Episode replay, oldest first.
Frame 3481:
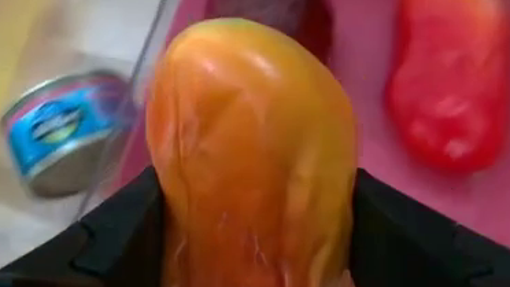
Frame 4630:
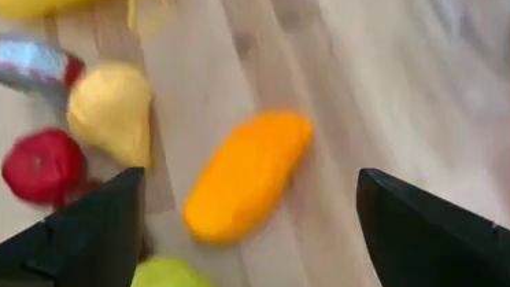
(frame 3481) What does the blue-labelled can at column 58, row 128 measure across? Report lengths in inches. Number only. 2.8
